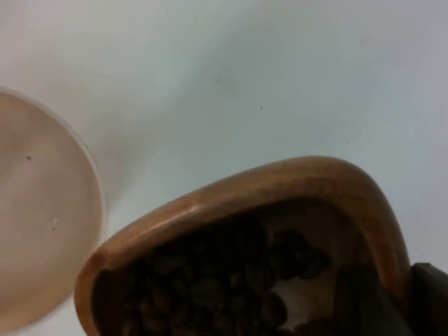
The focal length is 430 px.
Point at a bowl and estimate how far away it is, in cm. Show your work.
Location: (52, 206)
Edges: (51, 114), (51, 309)
Size in the image = 309 − 114 = 195 px
Real size ≈ 16.4 cm
Depth = focal length × real size / size in the image = 430 × 16.4 / 195 = 36.2 cm
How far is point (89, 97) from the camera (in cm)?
38.0
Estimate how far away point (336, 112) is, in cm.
40.5
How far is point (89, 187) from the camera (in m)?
0.371
